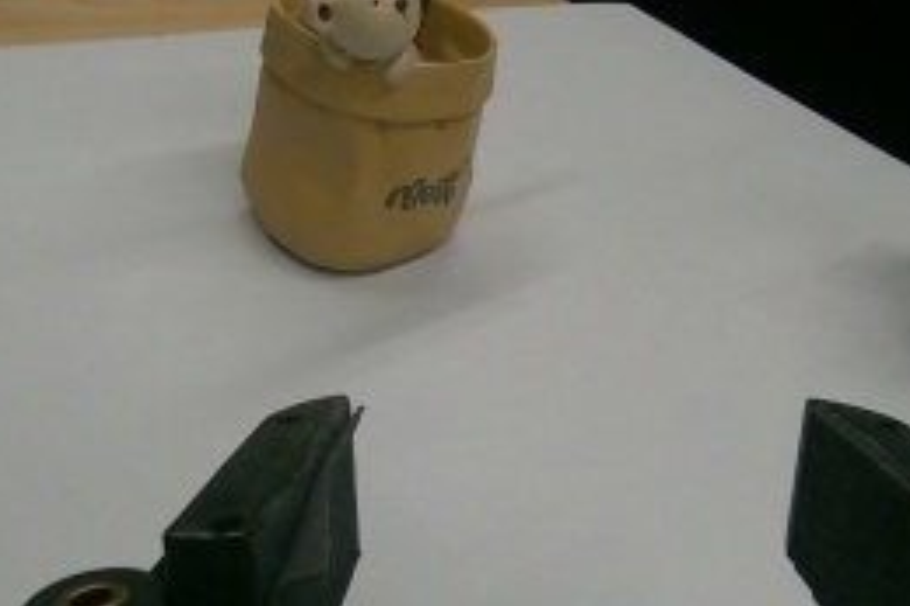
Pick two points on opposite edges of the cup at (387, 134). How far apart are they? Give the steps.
Real span ≈ 7.6 cm
Edges: (253, 113), (474, 149)
Apparent span = √((474 - 253)² + (149 - 113)²) = 224 px
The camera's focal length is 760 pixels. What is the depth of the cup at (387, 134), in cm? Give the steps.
Distance = focal length × real span / apparent span = 760 × 7.6 / 224 = 25.8 cm
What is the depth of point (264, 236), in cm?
28.5
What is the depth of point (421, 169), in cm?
26.1
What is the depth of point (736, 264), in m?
0.36
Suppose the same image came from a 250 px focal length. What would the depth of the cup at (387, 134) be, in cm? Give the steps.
Distance = focal length × real span / apparent span = 250 × 7.6 / 224 = 8.5 cm
